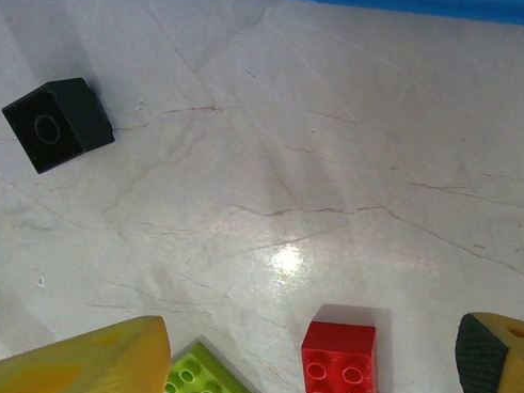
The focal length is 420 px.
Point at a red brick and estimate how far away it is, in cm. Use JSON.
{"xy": [338, 381], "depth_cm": 18.6}
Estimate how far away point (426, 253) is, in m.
0.177
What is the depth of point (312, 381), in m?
0.190
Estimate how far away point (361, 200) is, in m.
0.177
